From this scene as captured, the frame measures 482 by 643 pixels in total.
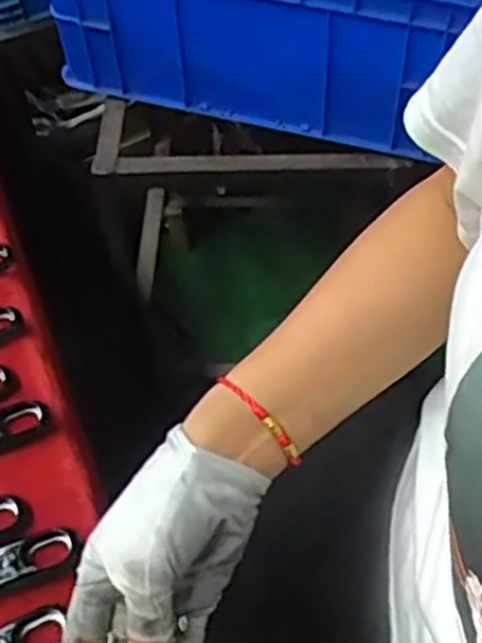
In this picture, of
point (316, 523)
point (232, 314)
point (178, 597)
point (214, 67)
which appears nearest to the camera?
point (178, 597)

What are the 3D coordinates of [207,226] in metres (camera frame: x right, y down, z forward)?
(-0.062, -0.176, 1.456)

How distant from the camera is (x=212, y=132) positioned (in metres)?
1.36

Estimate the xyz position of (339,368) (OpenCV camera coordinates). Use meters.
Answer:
(0.054, 0.025, 0.431)

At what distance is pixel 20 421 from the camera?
1.870ft

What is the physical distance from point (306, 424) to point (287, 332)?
0.05 m

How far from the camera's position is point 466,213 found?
377mm

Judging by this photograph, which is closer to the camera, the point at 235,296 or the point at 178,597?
the point at 178,597

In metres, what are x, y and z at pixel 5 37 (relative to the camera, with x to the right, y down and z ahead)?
(-0.342, -0.414, 1.155)

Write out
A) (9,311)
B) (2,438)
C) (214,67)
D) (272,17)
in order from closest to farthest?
(2,438), (9,311), (272,17), (214,67)

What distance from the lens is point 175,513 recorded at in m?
0.39

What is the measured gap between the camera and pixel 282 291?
1399mm

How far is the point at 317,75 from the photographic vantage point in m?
0.85

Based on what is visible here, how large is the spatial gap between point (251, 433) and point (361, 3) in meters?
0.52

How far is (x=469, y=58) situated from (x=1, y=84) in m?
1.12

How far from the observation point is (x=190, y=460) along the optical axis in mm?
394

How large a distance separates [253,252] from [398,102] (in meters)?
0.60

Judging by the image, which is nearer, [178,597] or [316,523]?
[178,597]

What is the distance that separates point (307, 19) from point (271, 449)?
0.53 meters

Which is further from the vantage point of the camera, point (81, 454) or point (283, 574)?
point (283, 574)

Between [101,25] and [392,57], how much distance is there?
0.34 meters

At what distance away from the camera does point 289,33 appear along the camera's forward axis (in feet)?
2.65

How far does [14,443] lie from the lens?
56.0 cm
